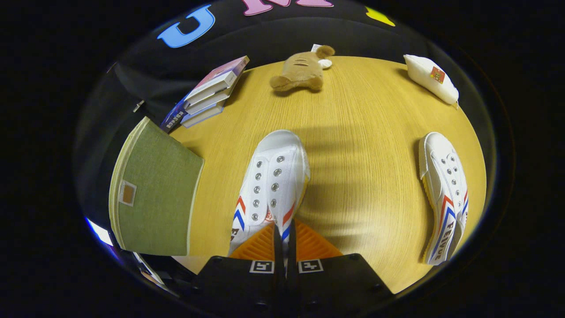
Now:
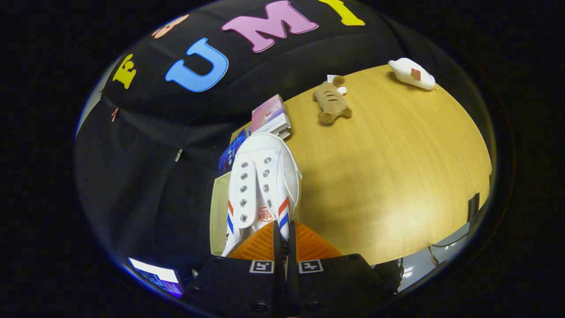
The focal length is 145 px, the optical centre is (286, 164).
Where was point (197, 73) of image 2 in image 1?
[182, 32]
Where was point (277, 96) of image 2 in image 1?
[243, 57]
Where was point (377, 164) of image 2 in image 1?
[325, 168]
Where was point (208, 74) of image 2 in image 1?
[191, 32]
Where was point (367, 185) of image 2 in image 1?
hidden
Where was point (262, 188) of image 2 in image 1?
moved
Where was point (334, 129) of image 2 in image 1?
[288, 102]
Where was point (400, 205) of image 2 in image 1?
hidden
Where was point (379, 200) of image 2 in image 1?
hidden
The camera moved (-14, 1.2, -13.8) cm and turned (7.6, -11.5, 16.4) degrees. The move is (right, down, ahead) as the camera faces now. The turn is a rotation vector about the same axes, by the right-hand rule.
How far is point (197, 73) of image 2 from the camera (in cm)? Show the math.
Match in image 1: (182, 32)
Lens distortion: too large to triangulate
Depth by eye ≈ 48.0 cm
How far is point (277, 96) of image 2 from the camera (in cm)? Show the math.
Match in image 1: (243, 57)
Lens distortion: too large to triangulate
Depth by eye ≈ 58.8 cm
